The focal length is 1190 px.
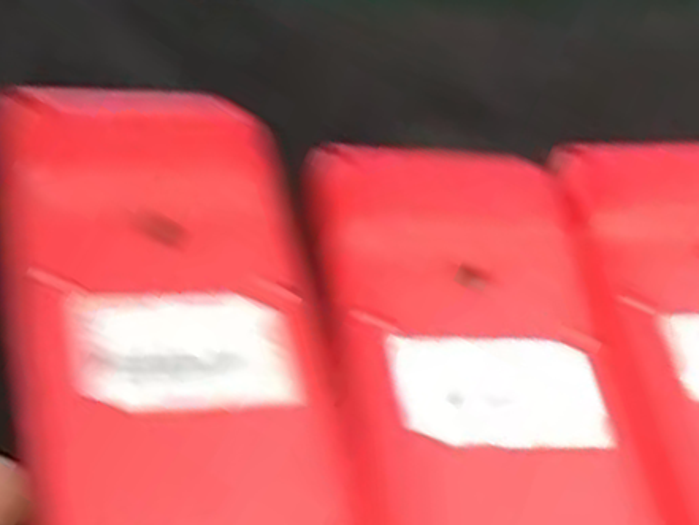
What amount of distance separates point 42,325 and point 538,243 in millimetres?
121

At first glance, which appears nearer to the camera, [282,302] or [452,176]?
[282,302]

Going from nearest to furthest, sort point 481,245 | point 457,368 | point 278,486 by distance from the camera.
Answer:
point 278,486 → point 457,368 → point 481,245

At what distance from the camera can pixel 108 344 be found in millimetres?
237

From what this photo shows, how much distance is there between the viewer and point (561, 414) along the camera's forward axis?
0.261 m

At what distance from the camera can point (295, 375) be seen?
0.834 ft

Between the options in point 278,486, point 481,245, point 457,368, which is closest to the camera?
point 278,486

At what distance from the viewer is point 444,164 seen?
0.306 meters

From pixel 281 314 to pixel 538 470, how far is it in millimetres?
64

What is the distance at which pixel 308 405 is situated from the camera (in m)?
0.251

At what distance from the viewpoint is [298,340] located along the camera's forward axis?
0.853ft

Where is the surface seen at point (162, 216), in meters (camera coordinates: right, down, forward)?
(-0.042, -0.010, 0.261)

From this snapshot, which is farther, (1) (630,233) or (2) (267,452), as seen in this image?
(1) (630,233)

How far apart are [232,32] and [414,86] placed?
5.6 cm

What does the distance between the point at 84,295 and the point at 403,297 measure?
73mm

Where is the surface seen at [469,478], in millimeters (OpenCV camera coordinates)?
(25, 45, 251)

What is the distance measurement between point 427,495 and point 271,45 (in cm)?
15.2

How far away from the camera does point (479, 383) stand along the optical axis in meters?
0.261

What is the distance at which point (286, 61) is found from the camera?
34.4cm

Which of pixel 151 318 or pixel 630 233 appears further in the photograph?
pixel 630 233

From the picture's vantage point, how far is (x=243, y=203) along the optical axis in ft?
0.894

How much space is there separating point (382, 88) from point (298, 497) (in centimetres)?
15.2

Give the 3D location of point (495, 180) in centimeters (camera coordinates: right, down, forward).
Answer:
(3.6, -2.1, 30.4)
